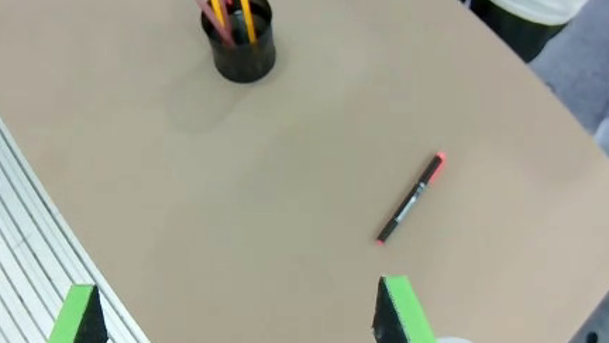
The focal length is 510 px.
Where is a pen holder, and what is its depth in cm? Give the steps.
Location: (245, 61)
Opposite edges: (231, 1), (257, 79)
Apparent size = √((257 − 231)² + (79 − 1)²) = 82 px
Real size ≈ 10.2 cm
Distance from the camera = focal length × real size ÷ apparent size = 510 × 10.2 ÷ 82 = 63.4 cm
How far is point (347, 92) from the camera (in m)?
0.633
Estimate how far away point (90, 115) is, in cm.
66.6
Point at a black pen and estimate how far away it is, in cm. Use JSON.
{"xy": [433, 170], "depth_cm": 58.0}
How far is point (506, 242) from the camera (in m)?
0.552
